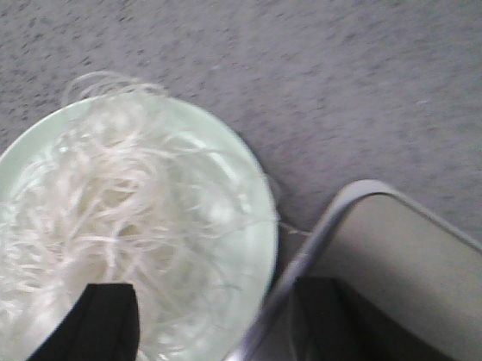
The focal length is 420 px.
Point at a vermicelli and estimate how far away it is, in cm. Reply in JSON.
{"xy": [120, 215], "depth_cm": 21.2}
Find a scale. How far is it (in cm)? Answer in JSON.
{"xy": [396, 258], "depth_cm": 23.3}
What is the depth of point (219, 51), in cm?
29.4
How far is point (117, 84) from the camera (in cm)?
29.2
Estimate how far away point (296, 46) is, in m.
0.29
